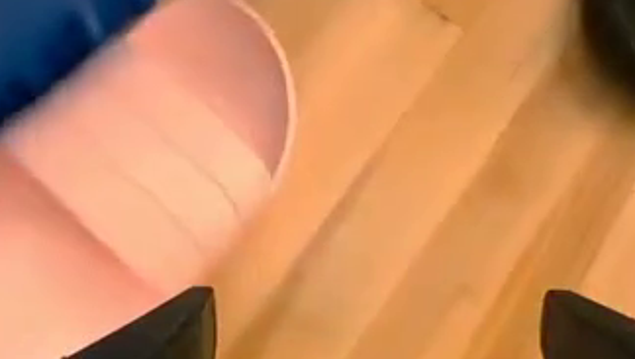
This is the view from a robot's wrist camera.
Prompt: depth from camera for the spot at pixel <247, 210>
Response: 26.9 centimeters

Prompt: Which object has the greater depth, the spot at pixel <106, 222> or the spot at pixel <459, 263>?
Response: The spot at pixel <459, 263>

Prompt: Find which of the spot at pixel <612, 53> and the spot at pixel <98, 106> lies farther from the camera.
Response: The spot at pixel <612, 53>

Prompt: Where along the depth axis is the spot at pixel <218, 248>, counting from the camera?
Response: 26.7 centimeters

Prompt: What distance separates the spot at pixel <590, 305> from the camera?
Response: 9.7 centimeters

